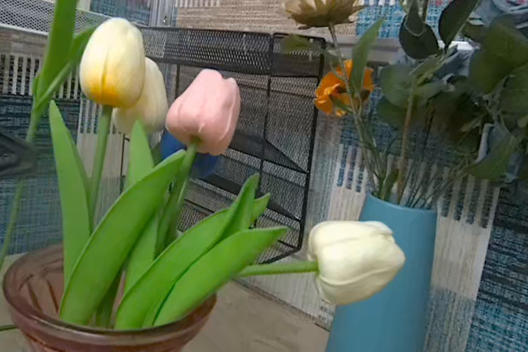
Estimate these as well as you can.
Query: Someone told to hand over the left one of the blue vase at (376, 341) and the pink tulip at (205, 110), as seen in this photo, gives the blue vase at (376, 341). Was that wrong?
(A) no
(B) yes
Result: (B)
Query: For the pink tulip at (205, 110) to have a larger x coordinate than the blue vase at (376, 341), which way must the x-axis increase across the image: right or left?
(A) right
(B) left
Result: (B)
Query: If the arm drove the camera straight at either of the pink tulip at (205, 110) or the blue vase at (376, 341) at the same speed, which would leave less time to stop before impact?
(A) the pink tulip
(B) the blue vase
Result: (A)
Query: Assuming identical actual sizes, which would cover fewer pixels: the blue vase at (376, 341) or the pink tulip at (205, 110)?
(A) the blue vase
(B) the pink tulip
Result: (A)
